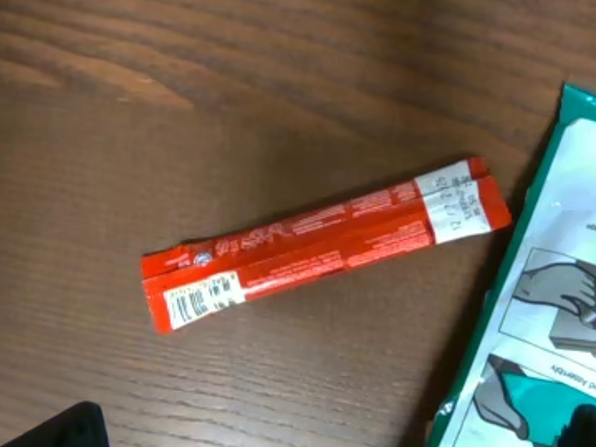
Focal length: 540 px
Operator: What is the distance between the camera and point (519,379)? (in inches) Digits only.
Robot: 7.6
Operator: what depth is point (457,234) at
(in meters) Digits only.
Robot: 0.224
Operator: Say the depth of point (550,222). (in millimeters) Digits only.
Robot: 213
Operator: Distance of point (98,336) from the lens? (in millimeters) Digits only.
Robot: 234
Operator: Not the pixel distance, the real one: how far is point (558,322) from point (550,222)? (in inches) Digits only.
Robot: 1.6
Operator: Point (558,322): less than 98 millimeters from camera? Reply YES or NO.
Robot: NO
